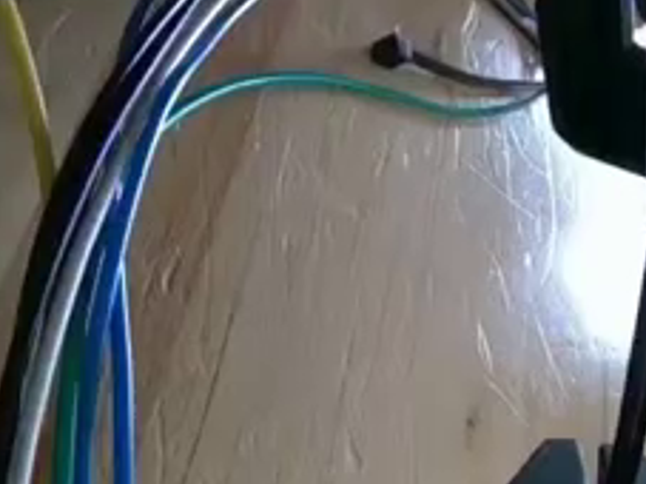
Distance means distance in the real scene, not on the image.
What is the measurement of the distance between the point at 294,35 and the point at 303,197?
39 millimetres

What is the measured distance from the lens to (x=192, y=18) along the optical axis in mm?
181

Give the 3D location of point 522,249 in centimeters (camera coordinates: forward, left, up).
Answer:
(25.8, -5.7, -0.2)

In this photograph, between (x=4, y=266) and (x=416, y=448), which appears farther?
(x=416, y=448)

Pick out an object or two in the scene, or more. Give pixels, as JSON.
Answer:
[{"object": "cables", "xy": [86, 382]}]

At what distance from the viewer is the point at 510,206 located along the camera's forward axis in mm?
261

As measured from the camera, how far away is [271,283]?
17.8 cm

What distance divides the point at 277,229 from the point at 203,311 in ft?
0.09

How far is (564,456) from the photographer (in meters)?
0.09

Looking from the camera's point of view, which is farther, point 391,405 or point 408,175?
point 408,175

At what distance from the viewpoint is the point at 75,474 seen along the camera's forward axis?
11.9 centimetres

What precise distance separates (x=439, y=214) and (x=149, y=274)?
9.3 centimetres

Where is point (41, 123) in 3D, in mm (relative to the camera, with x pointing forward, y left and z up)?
(151, 41, 17)

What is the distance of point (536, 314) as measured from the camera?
0.25m

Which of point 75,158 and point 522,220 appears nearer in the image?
point 75,158

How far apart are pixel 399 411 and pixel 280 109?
0.07 metres

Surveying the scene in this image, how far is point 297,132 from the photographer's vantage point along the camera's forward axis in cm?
19.9

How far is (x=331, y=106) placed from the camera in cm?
21.1
